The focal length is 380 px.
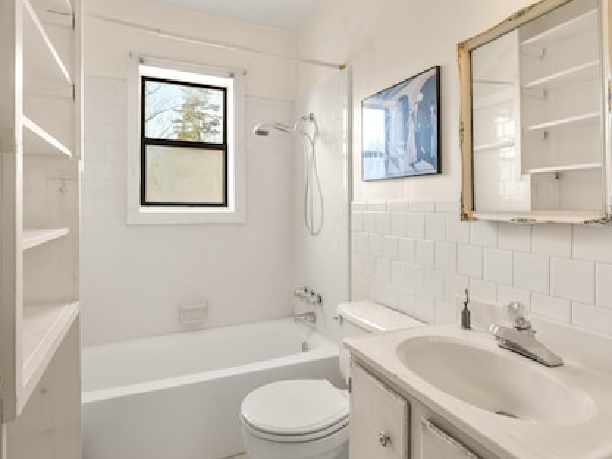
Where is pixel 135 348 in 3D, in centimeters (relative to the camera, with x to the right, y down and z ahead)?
(-105, 72, 235)

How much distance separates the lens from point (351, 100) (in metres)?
2.06

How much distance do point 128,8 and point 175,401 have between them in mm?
2294

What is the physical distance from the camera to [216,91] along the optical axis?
2.69 metres

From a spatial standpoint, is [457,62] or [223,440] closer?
[457,62]

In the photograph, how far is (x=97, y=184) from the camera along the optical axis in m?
2.30

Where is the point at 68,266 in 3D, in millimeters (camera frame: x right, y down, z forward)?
(-874, 130, 1382)

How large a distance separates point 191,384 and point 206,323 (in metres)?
0.82

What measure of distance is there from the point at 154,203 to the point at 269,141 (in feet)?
2.98

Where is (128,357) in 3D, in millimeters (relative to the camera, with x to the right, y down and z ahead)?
(-1078, 765, 2316)

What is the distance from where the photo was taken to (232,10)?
7.93 ft

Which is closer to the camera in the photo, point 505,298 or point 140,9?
point 505,298

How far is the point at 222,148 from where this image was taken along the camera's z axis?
2.73 metres

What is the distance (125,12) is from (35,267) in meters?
1.78

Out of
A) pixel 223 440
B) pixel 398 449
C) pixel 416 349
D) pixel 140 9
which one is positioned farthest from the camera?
pixel 140 9

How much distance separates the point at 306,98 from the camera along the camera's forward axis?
101 inches

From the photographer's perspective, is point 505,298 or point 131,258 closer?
point 505,298

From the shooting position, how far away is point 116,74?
2.30m

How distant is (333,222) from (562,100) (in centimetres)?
137

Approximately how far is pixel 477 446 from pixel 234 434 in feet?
4.71

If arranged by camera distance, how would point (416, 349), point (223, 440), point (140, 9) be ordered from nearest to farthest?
point (416, 349), point (223, 440), point (140, 9)

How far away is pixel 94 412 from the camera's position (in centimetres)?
164

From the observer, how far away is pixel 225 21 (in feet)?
8.27
